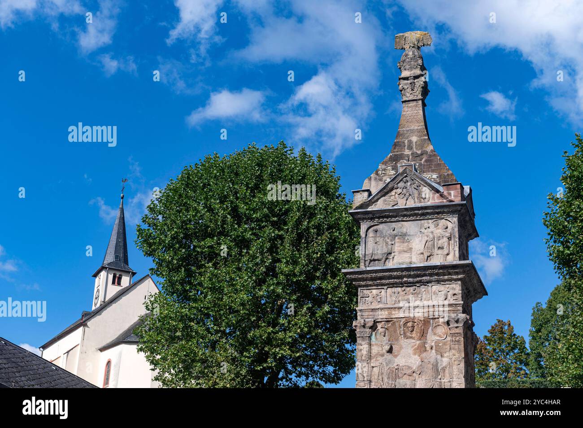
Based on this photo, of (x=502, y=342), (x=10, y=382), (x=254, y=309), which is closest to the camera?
(x=10, y=382)

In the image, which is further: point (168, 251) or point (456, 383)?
point (168, 251)

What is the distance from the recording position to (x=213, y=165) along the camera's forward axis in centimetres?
2741

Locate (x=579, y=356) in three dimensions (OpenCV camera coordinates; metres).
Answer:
(9.81, 4.86, 22.38)

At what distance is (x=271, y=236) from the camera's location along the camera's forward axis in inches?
970

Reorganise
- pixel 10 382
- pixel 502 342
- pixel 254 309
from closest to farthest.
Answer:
pixel 10 382, pixel 254 309, pixel 502 342

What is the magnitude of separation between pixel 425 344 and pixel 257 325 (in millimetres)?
10459

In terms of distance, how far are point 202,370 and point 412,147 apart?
39.0ft

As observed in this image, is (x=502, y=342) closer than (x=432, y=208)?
No

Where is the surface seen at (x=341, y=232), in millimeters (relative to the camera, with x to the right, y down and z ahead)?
(1900, 690, 24969)

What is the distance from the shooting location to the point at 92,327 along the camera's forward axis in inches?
2084

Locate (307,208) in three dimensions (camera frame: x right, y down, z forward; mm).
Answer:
(631, -216, 25328)

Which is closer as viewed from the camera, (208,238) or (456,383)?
(456,383)

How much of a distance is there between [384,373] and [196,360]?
10.8 m

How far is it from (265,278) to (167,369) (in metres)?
4.88

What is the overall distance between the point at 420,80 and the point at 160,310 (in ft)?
45.5

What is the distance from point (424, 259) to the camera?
1508cm

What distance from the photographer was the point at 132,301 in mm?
54656

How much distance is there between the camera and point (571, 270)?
23.8 metres

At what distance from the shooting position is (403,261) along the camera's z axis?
1523 centimetres

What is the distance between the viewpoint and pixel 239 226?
25672 mm

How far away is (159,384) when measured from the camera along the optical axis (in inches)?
1622

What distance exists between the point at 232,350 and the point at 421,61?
39.6 ft
